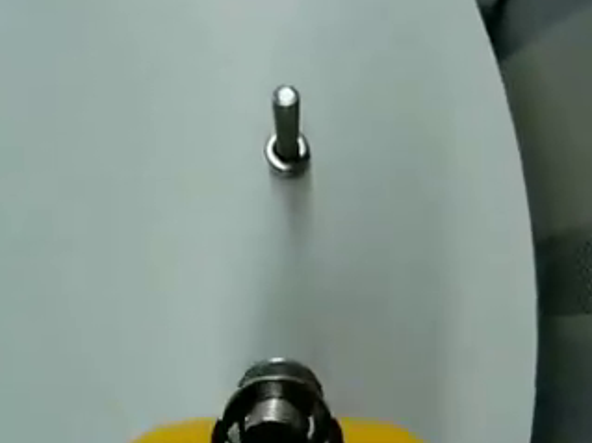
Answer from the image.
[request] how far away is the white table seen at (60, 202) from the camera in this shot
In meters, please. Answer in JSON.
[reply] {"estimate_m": 0.185}
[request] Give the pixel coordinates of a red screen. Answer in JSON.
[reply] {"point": null}
